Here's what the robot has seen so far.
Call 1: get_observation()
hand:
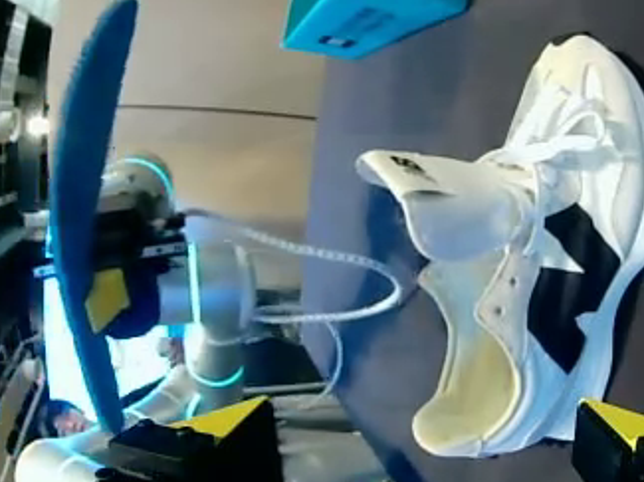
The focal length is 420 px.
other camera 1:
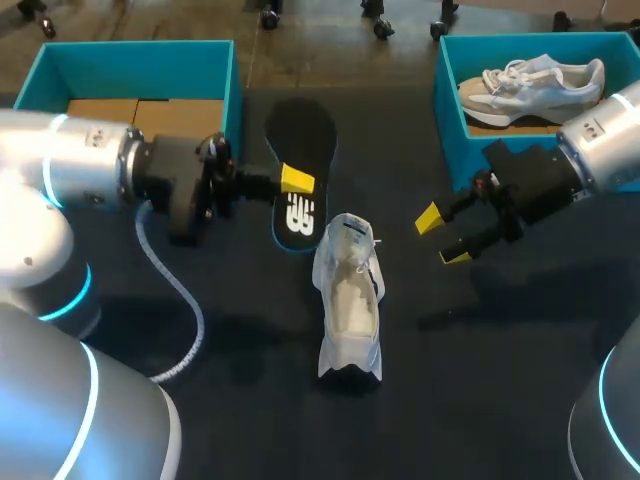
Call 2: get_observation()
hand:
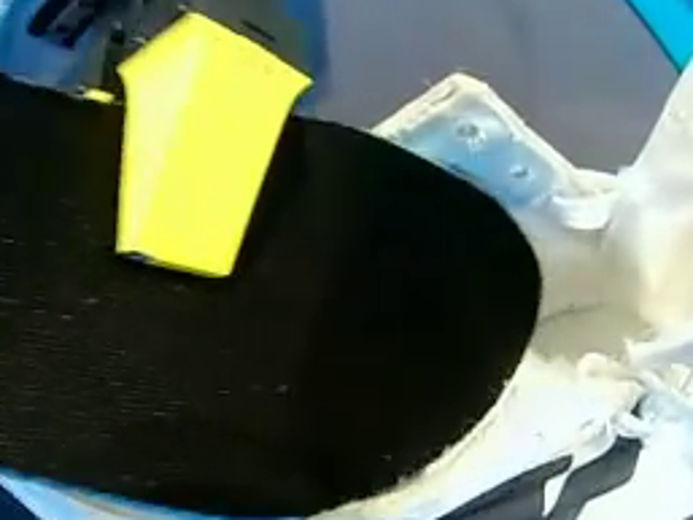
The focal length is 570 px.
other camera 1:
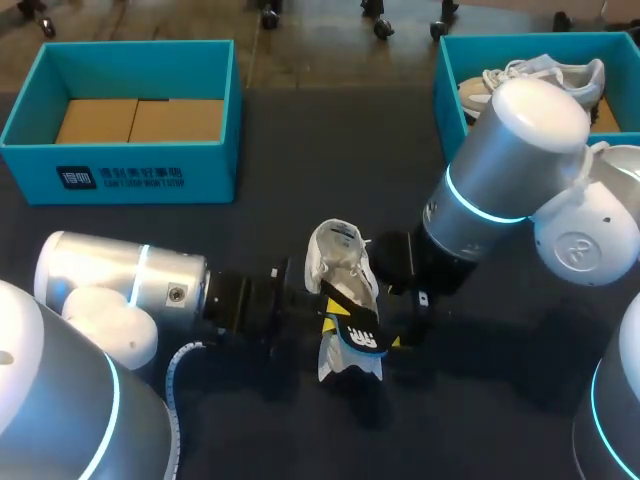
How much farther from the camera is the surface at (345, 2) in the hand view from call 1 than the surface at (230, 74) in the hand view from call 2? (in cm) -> 35.0 cm
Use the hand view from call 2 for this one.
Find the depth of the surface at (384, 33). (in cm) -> about 32.8 cm
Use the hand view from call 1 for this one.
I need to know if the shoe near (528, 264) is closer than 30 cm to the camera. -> yes
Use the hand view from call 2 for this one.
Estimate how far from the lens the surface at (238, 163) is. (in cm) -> about 9.2 cm
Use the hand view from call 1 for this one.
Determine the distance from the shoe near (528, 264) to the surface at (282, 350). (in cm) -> about 222.4 cm
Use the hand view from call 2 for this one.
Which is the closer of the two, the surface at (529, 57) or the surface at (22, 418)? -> the surface at (22, 418)
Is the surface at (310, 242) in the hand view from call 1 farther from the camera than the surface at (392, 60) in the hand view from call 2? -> yes
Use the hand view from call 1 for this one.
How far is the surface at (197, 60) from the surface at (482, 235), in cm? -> about 184.5 cm
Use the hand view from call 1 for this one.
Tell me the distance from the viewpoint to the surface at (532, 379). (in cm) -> about 20.1 cm
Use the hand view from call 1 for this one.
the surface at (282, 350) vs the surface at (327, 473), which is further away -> the surface at (282, 350)
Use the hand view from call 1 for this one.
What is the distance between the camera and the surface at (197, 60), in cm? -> about 170.9 cm
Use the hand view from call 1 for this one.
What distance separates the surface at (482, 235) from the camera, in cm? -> about 18.5 cm
